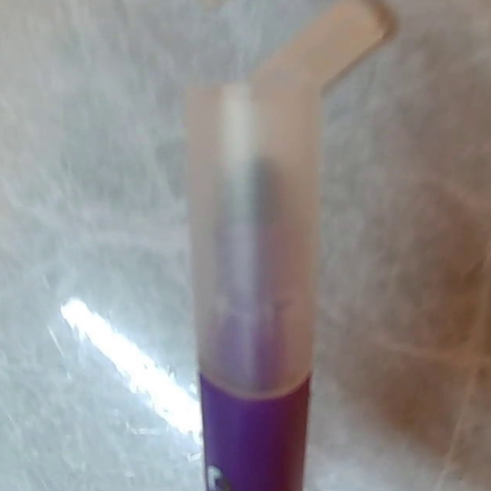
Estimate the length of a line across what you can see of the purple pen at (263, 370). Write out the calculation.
Real span ≈ 1.4 cm
Endpoints: (200, 370), (311, 371)
Span in the image = √((311 − 200)² + (371 − 370)²) = 111 px
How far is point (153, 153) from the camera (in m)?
0.142
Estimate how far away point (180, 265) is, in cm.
14.3
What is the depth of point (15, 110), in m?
0.150
